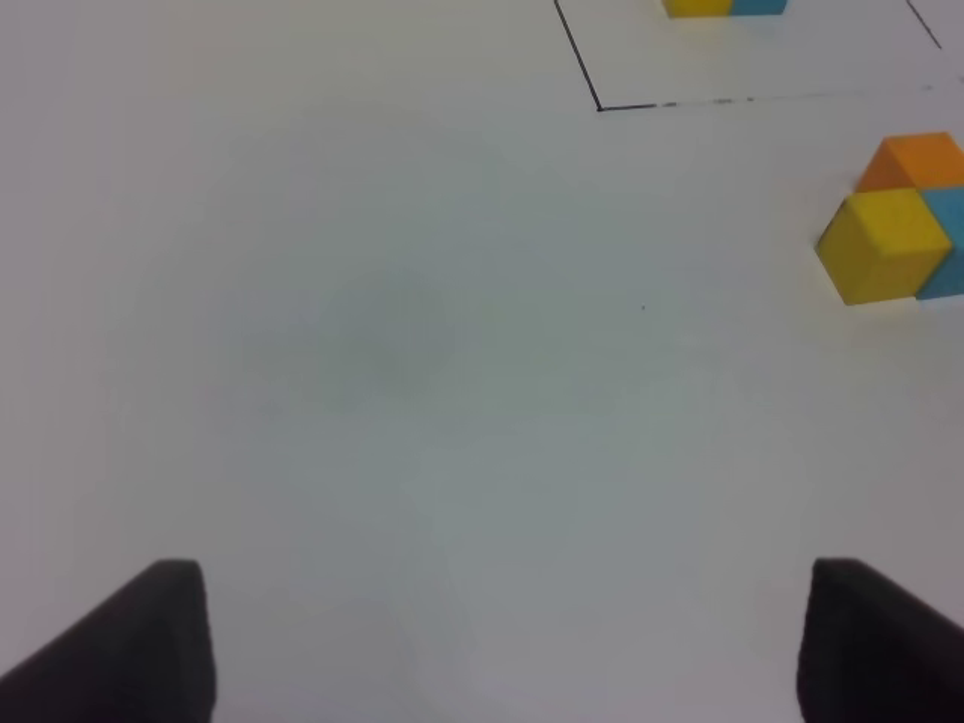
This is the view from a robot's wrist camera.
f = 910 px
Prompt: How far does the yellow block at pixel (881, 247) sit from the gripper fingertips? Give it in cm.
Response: 37.0 cm

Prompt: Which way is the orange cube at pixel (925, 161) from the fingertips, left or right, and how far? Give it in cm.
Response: right: 21.3 cm

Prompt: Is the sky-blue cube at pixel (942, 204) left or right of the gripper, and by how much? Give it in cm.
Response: right: 21.6 cm

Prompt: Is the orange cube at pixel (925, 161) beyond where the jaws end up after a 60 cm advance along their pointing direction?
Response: no

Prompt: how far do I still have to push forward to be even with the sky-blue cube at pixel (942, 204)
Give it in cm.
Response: 33.6 cm

